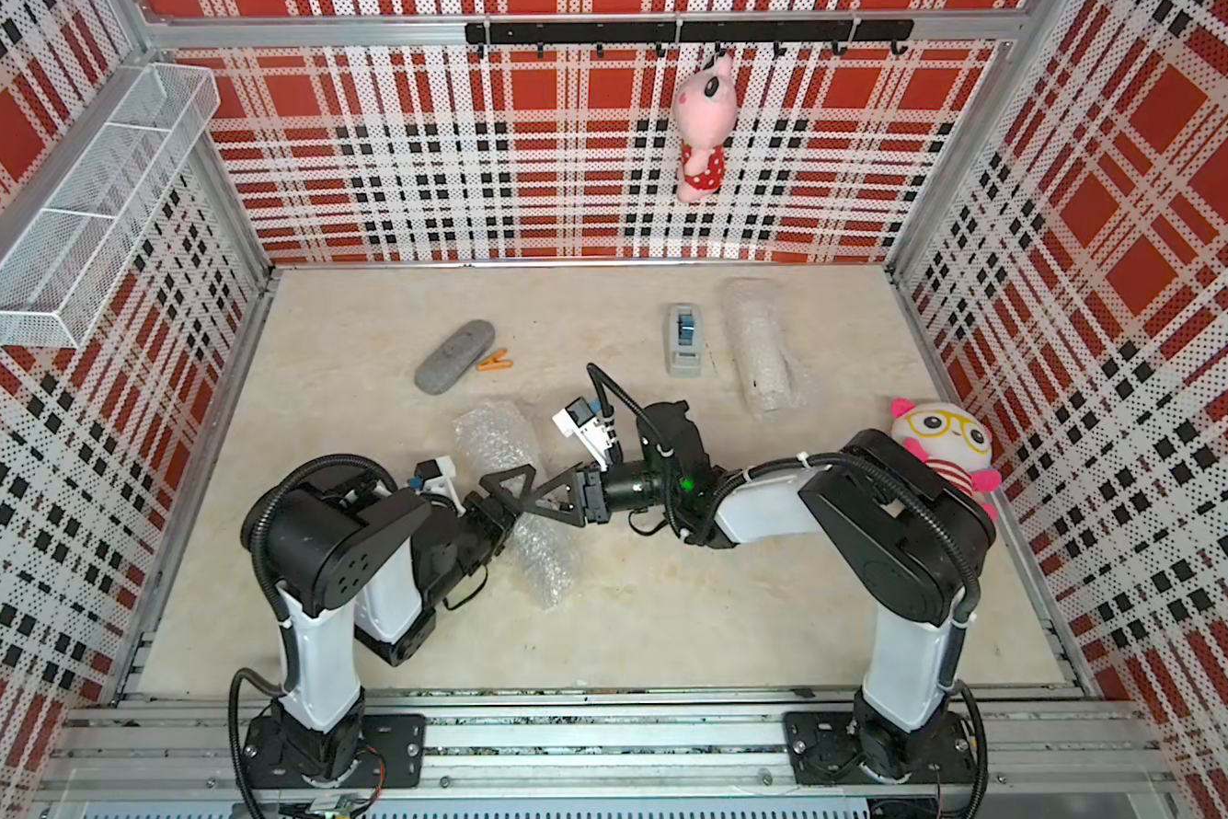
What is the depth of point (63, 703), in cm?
77.2
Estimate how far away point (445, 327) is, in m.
1.152
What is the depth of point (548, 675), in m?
0.803
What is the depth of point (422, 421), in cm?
103.1
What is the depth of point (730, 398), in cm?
105.9
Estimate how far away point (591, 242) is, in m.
1.280
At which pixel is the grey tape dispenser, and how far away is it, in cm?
(684, 323), 108.1 cm
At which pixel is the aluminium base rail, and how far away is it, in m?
(171, 780), 0.733 m
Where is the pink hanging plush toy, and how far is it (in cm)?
(702, 113), 92.4 cm
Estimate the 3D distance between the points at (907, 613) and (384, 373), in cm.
81.4
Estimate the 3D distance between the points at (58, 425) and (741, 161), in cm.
103.2
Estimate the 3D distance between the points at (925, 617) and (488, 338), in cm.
74.4
